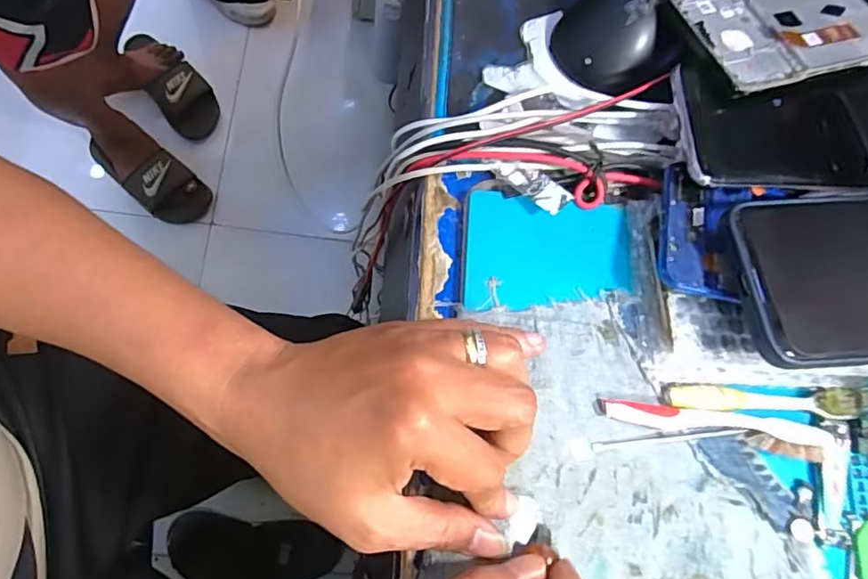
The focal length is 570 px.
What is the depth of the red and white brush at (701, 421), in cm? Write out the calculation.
Opposite edges: (596, 407), (836, 444)
Real span parallel to the image plane ≈ 12.0 cm
Span in pixels = √((836 − 596)² + (444 − 407)²) = 243 px
Depth = focal length × real span / span in pixels = 570 × 12.0 / 243 = 28.1 cm
